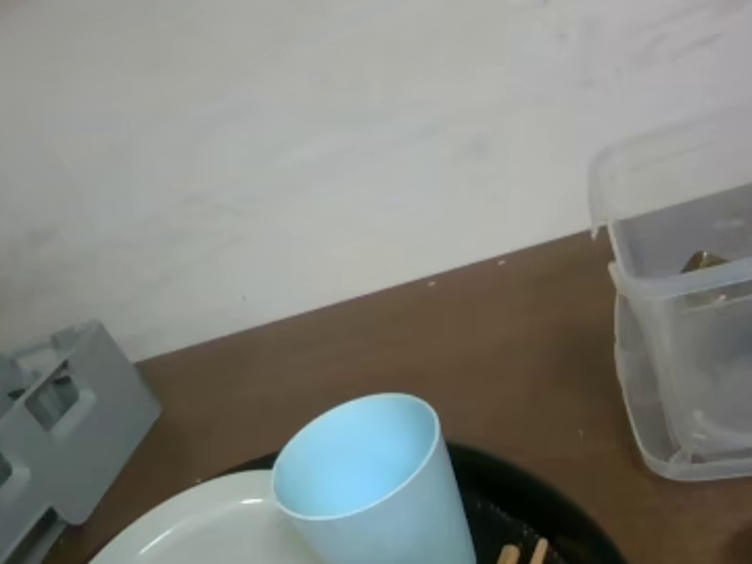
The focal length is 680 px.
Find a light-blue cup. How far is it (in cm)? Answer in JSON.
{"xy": [362, 471], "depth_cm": 32.5}
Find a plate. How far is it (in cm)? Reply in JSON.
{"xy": [214, 550], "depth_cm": 41.3}
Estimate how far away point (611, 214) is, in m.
0.36
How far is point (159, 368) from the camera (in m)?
0.74
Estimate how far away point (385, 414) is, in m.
0.31
